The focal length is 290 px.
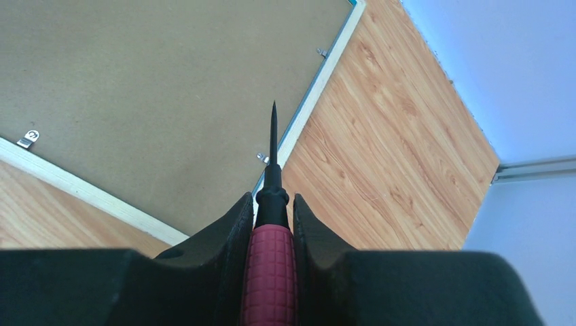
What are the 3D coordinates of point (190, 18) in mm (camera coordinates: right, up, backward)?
(-104, 157, -320)

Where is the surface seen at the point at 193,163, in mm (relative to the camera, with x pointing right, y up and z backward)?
(-94, -2, -298)

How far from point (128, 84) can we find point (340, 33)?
11.75 inches

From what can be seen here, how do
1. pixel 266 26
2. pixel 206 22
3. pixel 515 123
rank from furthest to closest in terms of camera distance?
pixel 515 123 → pixel 266 26 → pixel 206 22

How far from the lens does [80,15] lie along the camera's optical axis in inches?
10.58

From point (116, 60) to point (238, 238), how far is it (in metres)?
0.262

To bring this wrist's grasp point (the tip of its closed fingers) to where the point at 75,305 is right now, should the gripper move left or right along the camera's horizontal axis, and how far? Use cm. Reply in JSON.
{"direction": "left", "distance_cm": 1.6}

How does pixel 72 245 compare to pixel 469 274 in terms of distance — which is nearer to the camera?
pixel 469 274

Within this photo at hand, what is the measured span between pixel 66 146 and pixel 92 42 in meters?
0.101

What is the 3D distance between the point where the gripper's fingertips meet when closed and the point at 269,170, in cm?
1.6

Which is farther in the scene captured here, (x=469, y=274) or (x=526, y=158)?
(x=526, y=158)

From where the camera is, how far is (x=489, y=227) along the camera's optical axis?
565 mm

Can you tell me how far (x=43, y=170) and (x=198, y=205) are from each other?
0.129 meters

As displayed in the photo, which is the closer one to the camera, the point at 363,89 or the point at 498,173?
the point at 363,89

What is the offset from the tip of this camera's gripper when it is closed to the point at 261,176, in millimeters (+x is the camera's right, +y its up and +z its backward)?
(-21, 2, -181)

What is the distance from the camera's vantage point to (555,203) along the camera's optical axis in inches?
20.32

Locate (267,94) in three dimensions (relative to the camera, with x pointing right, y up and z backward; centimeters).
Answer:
(-2.1, 8.1, -35.3)

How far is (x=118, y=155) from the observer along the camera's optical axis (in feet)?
0.874

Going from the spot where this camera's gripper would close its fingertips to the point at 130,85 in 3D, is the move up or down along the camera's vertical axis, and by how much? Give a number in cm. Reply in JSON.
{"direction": "up", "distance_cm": 9.3}

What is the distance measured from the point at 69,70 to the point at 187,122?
10.9cm

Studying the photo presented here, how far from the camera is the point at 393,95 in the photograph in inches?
18.74

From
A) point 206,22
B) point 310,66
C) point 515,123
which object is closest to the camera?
point 206,22

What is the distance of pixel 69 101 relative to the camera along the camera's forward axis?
0.254 meters

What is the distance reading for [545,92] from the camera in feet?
1.635

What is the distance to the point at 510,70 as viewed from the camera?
509 millimetres

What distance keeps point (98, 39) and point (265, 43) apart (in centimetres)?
17.9

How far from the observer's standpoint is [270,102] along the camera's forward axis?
1.160ft
